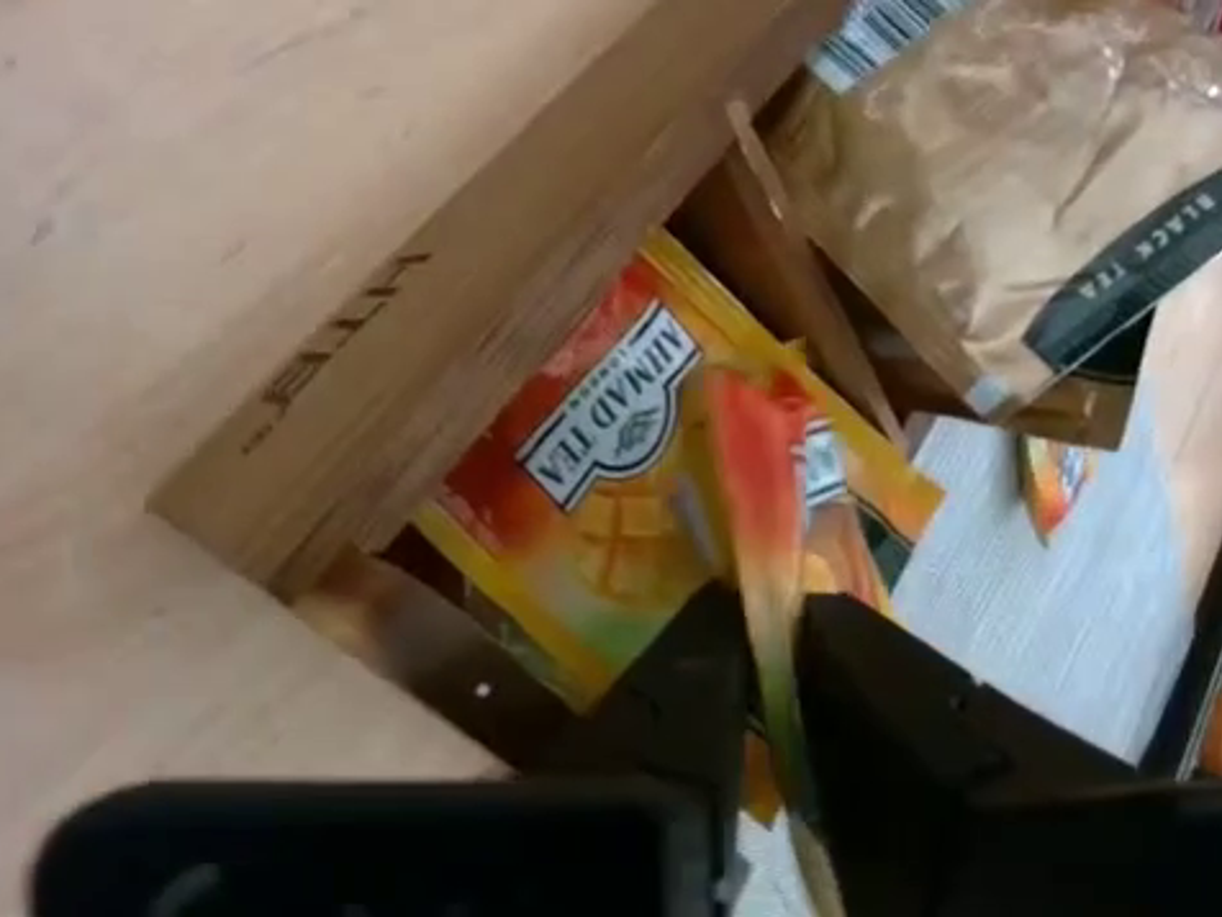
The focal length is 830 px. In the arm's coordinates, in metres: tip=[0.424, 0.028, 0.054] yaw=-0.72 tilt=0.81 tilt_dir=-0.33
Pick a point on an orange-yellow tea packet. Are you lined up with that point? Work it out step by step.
Orange-yellow tea packet: at (748, 525)
Where the gripper would land if lowered straight down: (528, 551)
Gap right in the picture: about -0.014 m (measured in the arm's xy plane; from this camera angle, the point appears right of the landing spot)
Gap up in the picture: about 0.013 m
Picture right, in the arm's axes = (cos(yaw), sin(yaw)) = (cos(-0.72), sin(-0.72)) = (0.752, -0.659)
Picture up, in the arm's axes = (-sin(yaw), cos(yaw)) = (0.659, 0.752)
Move = gap right * picture right + gap up * picture up = -0.014 * (0.752, -0.659) + 0.013 * (0.659, 0.752) = (-0.002, 0.019) m
Target = tip + move = (0.424, 0.028) + (-0.002, 0.019) = (0.422, 0.047) m
Length of the move = sqrt((-0.002)^2 + 0.019^2) = 0.019 m
Lined up (within 0.02 m)? 0.019 < 0.02, so yes
